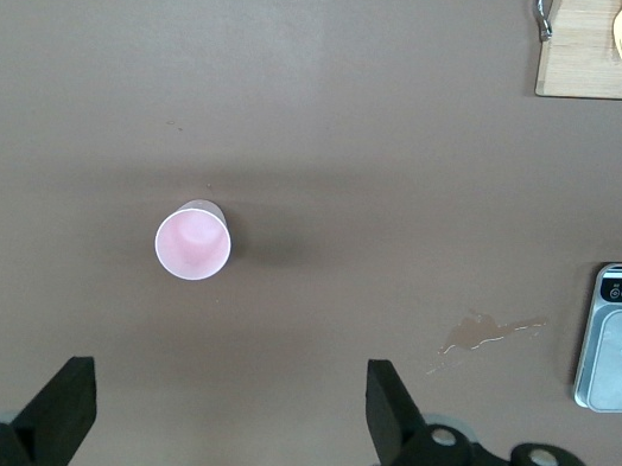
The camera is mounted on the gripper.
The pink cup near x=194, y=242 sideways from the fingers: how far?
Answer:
left 7.1 cm
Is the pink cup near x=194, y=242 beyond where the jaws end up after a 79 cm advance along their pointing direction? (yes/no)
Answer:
no
